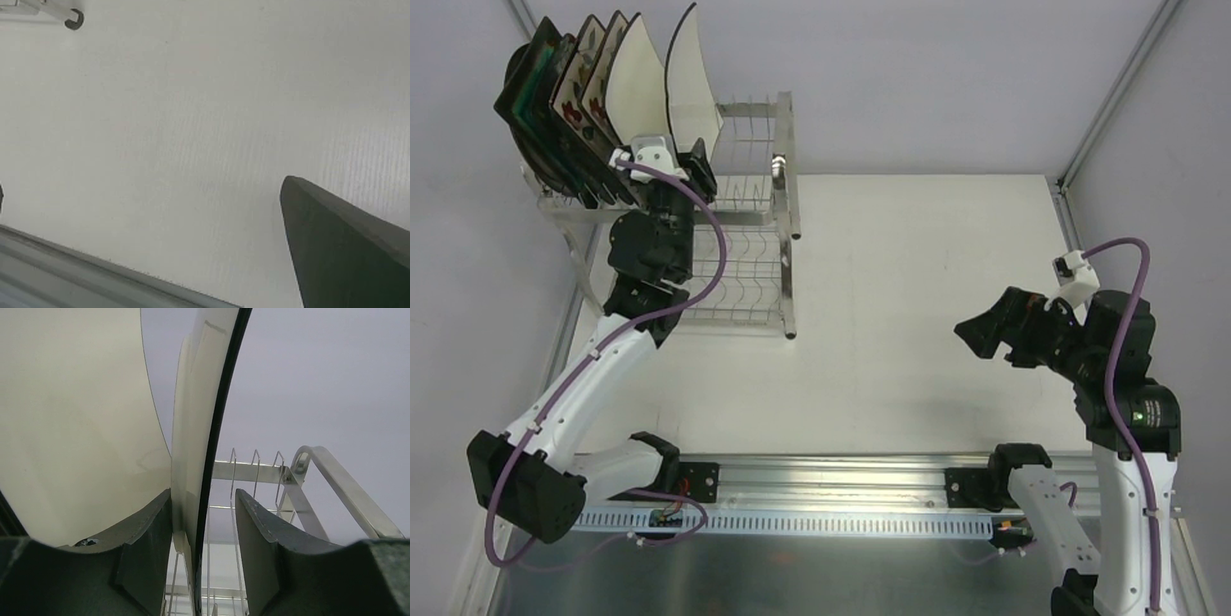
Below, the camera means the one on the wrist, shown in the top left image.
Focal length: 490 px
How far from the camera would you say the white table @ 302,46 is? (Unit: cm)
41.8 centimeters.
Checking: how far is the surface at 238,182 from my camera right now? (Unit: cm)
43.3 centimeters.
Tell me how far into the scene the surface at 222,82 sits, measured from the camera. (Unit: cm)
44.5 centimeters.
